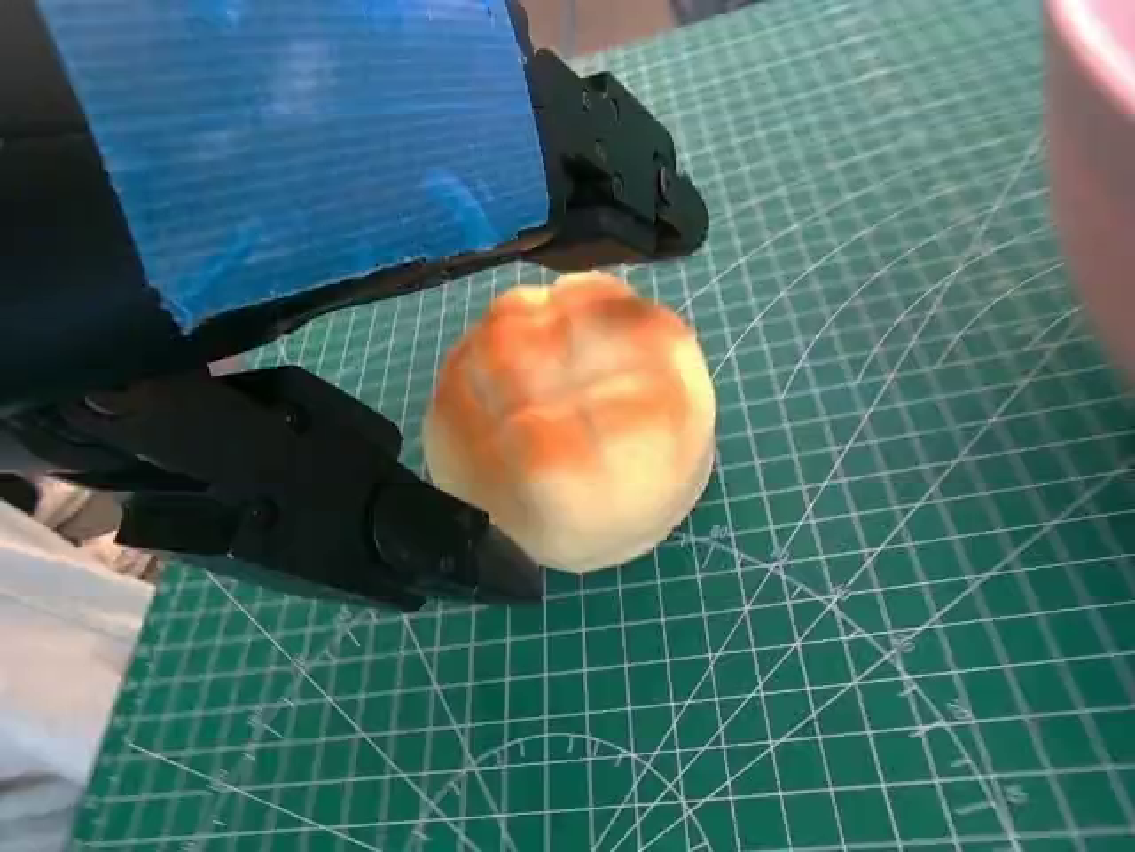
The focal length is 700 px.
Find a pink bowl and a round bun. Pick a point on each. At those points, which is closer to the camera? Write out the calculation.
Pink bowl: pixel (1089, 34), depth ~ 9.6 cm
Round bun: pixel (573, 412), depth ~ 15.0 cm
Comparison: 9.6 < 15.0
Closer: pink bowl
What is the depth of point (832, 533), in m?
0.162
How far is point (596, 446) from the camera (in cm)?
14.8
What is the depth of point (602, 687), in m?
0.156
